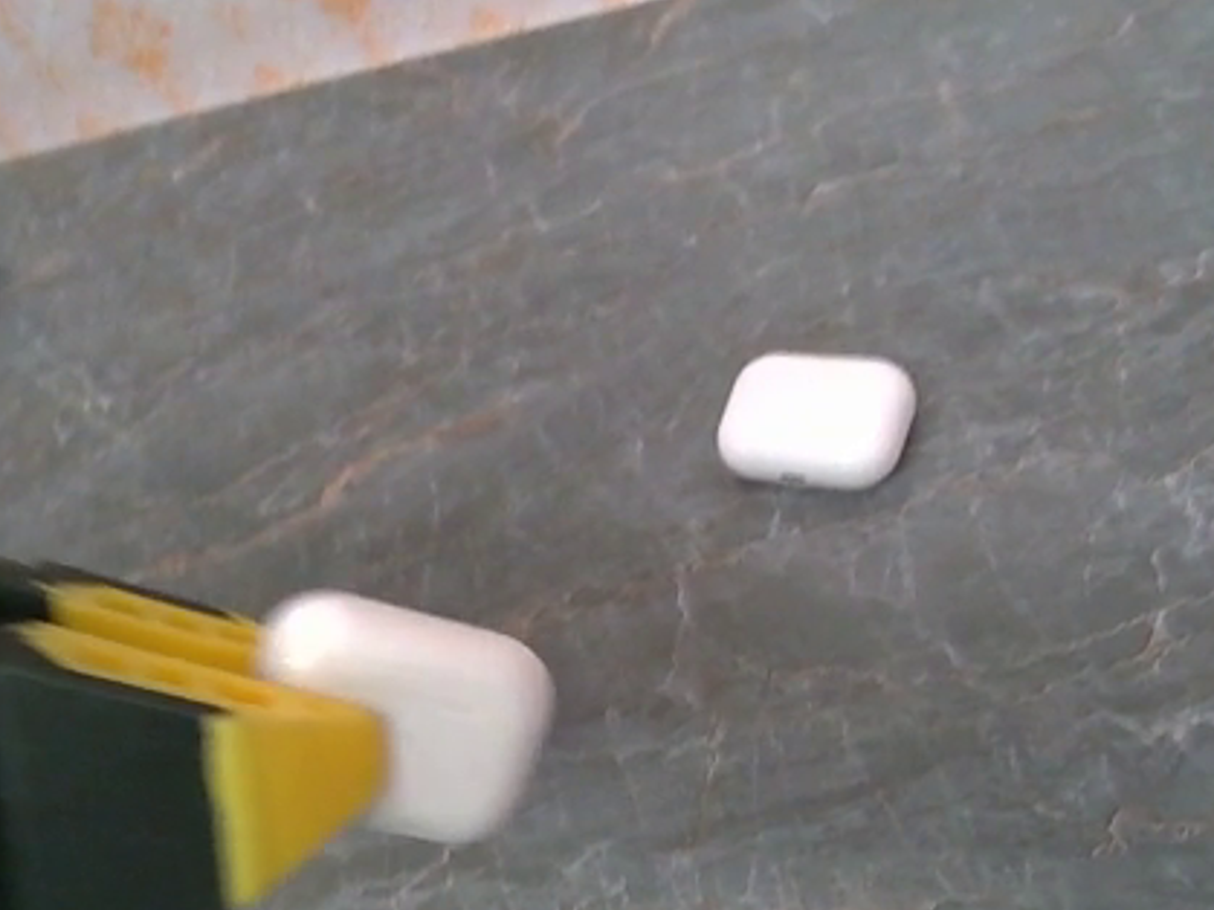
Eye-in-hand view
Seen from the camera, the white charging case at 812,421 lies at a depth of 35.0 cm.
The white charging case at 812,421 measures 5.9 cm across.
